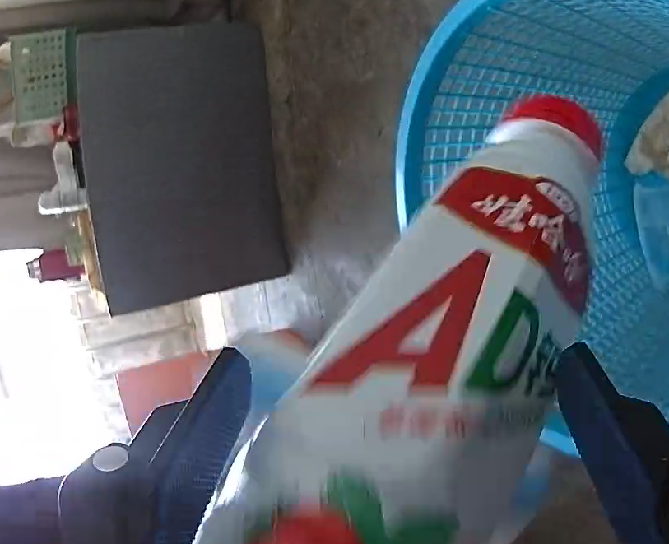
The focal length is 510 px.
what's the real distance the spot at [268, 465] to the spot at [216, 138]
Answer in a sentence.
The distance is about 0.973 m.
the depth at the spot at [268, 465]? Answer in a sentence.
Its depth is about 0.095 m.
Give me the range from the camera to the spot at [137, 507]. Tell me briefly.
Depth: 0.072 m.
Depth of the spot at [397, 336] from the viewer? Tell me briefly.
About 0.103 m.
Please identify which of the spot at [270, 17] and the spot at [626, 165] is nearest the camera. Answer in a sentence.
The nearer one is the spot at [626, 165].
